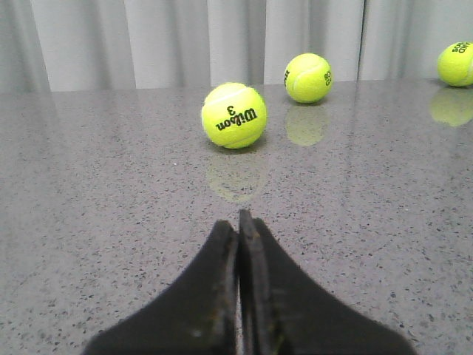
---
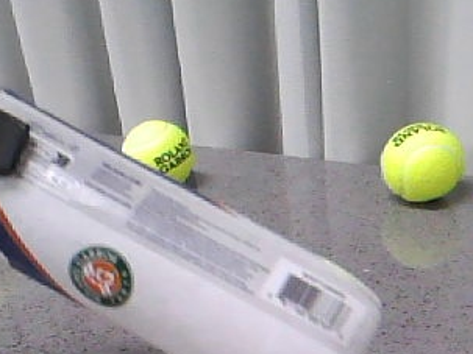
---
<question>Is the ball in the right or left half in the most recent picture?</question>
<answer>right</answer>
